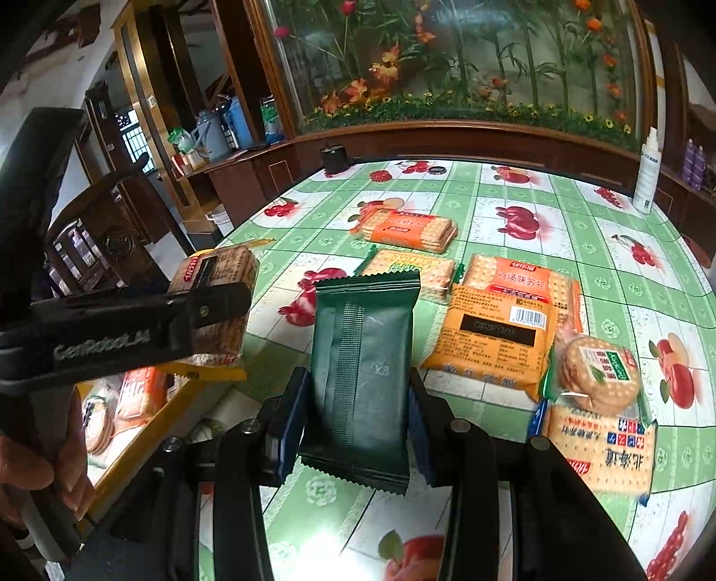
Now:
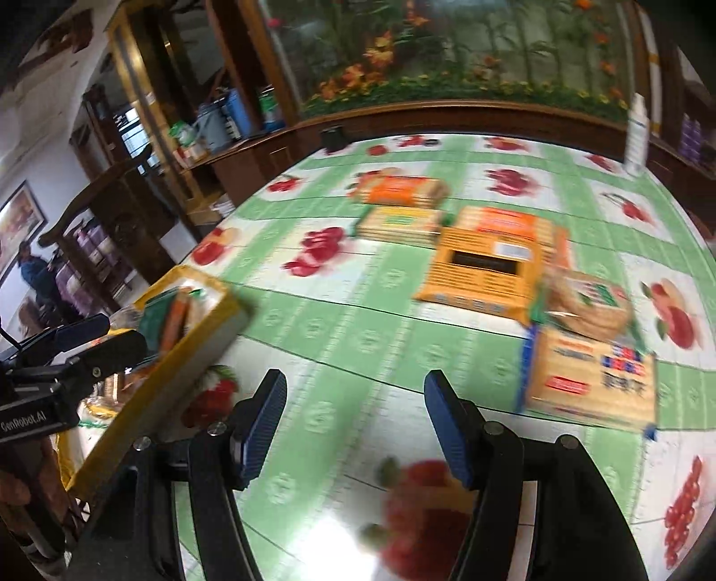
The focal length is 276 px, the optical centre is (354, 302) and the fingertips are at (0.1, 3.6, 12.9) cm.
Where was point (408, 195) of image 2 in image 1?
[414, 236]
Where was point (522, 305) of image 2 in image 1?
[534, 380]
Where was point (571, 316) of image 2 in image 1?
[583, 397]
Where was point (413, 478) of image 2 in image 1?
[412, 552]
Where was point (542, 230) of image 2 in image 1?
[556, 287]
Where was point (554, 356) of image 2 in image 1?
[562, 436]
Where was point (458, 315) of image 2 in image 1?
[467, 386]
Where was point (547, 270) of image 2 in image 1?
[560, 336]
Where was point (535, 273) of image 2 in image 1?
[548, 341]
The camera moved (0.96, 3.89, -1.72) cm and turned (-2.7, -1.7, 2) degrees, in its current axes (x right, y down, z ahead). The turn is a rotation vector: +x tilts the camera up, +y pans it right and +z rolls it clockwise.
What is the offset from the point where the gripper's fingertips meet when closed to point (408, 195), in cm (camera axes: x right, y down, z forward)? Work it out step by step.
Match in image 1: (414, 236)
Lens distortion: too large to triangulate
Estimated depth ~ 30.2 cm
Right of the camera ~ 6.3 cm
Down from the camera ~ -12.5 cm
From the fingertips = (right, down, depth) - fingertips = (6.3, -12.5, 30.2) - (0.1, 3.6, 12.9) = (6.2, -16.1, 17.3) cm
Between the fingers? no
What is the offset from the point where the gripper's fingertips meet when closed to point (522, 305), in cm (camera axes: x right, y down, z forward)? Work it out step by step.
Match in image 1: (534, 380)
Lens distortion: too large to triangulate
Estimated depth ~ 16.8 cm
Right of the camera ~ 11.8 cm
Down from the camera ~ 0.3 cm
From the fingertips = (right, down, depth) - fingertips = (11.8, 0.3, 16.8) - (0.1, 3.6, 12.9) = (11.7, -3.3, 3.9) cm
Between the fingers? no
